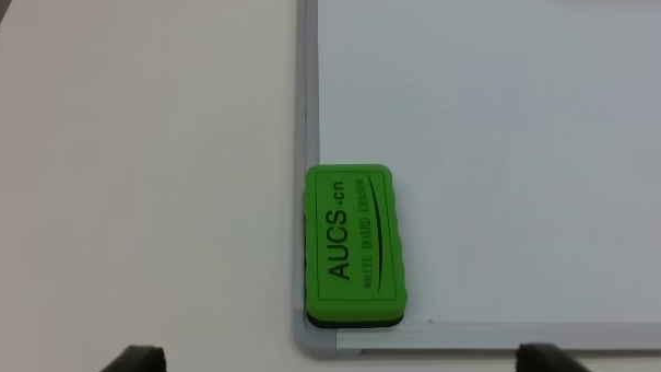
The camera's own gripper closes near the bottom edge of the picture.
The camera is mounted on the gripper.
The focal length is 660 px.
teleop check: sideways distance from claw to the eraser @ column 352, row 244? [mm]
Right 16 mm.
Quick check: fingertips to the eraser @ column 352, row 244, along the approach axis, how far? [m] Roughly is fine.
0.27 m.
